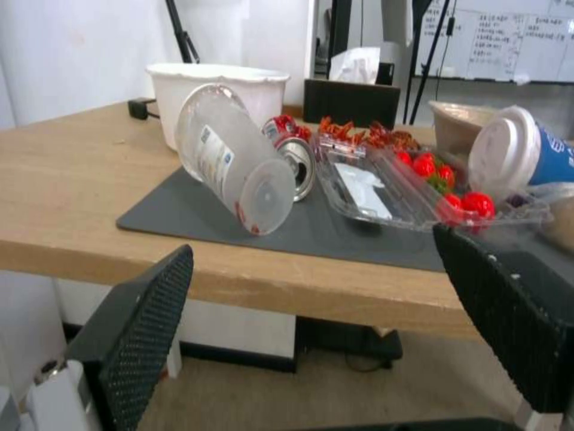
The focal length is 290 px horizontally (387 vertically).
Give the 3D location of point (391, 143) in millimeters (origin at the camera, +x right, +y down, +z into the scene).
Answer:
(170, -93, 471)

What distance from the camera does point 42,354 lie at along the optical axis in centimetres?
101.3

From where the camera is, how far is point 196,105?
294mm

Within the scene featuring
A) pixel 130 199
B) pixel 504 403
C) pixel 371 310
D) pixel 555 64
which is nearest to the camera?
pixel 371 310

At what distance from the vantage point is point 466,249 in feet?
0.314

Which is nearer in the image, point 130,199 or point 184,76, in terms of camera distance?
point 130,199

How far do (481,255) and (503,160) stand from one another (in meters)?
0.294

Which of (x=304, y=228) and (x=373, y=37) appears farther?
(x=373, y=37)

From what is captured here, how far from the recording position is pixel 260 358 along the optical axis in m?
1.074

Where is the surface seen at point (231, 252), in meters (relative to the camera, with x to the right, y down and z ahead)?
(-0.044, 0.019, 0.232)

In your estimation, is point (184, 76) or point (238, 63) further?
point (238, 63)

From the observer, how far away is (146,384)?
0.278 feet

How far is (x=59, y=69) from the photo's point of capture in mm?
832

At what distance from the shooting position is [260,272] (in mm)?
214

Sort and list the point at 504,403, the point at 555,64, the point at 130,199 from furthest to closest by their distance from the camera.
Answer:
the point at 555,64, the point at 504,403, the point at 130,199

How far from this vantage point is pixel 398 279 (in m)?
0.218

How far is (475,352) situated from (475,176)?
1130 mm

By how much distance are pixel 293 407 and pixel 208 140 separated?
88.8 centimetres

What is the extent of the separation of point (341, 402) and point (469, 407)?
0.453m

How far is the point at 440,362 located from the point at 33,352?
4.880 feet

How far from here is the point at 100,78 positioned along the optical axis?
32.60 inches

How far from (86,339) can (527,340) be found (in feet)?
0.359

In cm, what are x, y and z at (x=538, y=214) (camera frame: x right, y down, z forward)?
(21.0, -0.4, 24.2)
